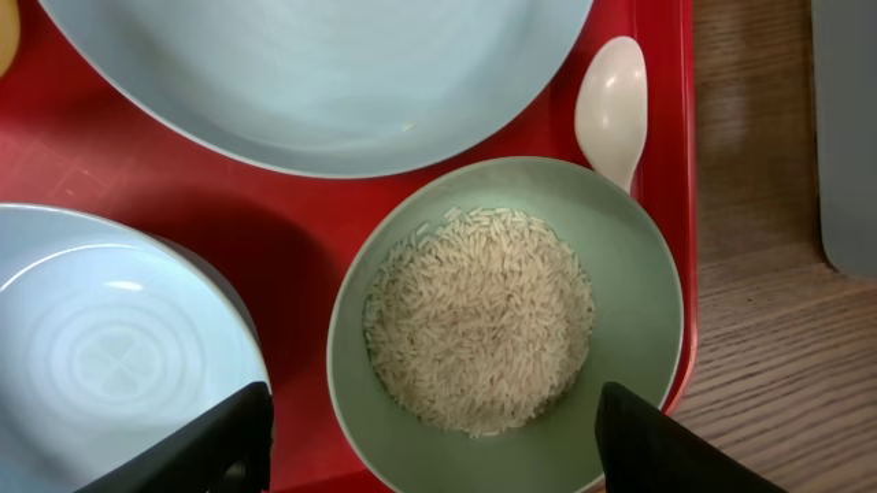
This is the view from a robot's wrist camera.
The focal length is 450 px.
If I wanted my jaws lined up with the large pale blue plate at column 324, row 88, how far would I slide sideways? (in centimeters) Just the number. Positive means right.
-4.1
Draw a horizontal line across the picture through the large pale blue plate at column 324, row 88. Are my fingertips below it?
Yes
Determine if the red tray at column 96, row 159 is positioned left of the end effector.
Yes
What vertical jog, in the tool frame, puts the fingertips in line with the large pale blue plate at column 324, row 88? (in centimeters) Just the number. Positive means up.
5.4
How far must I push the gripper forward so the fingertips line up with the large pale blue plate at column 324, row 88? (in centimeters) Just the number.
9.7
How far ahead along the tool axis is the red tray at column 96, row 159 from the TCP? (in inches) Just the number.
3.0
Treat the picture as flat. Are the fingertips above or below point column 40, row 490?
Above
